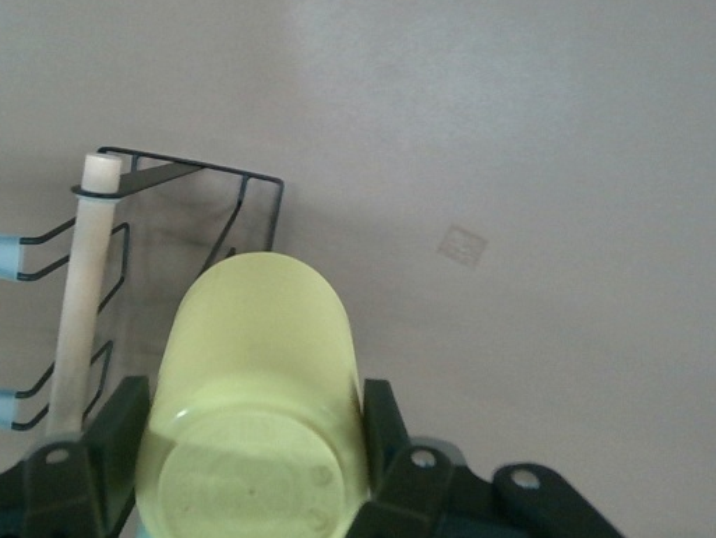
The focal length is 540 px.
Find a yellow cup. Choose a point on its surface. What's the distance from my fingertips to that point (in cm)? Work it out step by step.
Where the fingertips would meet: at (259, 404), depth ≈ 16.4 cm
Yellow cup: at (253, 453), depth ≈ 12.1 cm
Forward = object depth - fingertip depth = 12.1 - 16.4 = -4.3 cm
Right of the fingertips ≈ 0.1 cm
Down from the fingertips ≈ -0.4 cm
Total distance = √(forward² + right² + down²) = √((-4.3)² + 0.1² + (-0.4)²) = 4.3 cm
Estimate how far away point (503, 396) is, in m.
0.39
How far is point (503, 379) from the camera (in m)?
0.39
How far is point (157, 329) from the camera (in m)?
0.40
